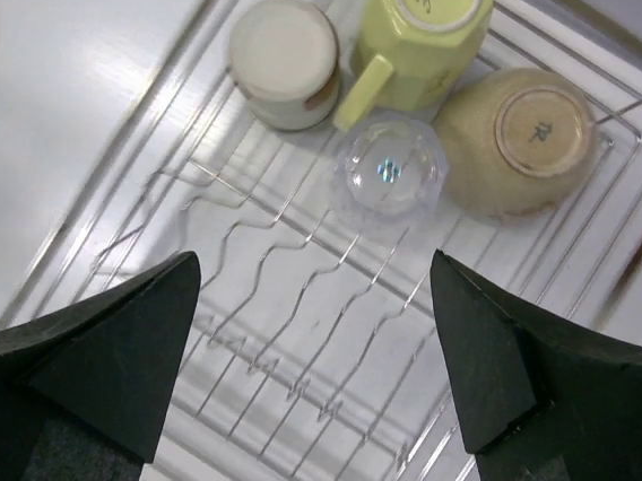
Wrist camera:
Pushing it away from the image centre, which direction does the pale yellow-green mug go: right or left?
right
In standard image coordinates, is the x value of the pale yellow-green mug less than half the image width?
no
